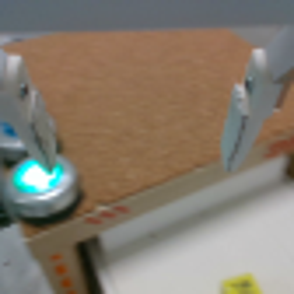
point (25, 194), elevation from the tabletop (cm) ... 3.6
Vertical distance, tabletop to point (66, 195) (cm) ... 2.7
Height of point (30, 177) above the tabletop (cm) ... 3.9
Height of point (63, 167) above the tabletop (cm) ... 3.6
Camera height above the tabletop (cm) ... 30.0
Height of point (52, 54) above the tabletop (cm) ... 0.0
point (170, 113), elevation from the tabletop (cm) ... 0.0
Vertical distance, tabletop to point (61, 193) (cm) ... 3.2
